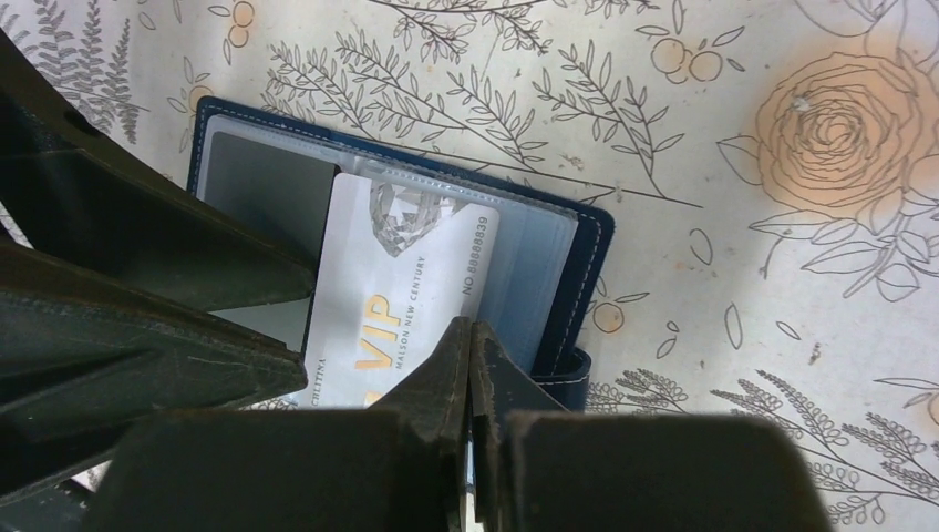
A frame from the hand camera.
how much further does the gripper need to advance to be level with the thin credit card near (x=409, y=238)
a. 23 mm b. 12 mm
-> a
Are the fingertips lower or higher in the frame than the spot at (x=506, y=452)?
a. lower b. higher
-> b
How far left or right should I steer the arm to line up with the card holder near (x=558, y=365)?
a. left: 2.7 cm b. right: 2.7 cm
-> b
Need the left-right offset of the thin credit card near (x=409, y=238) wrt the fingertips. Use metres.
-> left: 0.020 m
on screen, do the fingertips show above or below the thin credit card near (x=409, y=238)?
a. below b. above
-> a
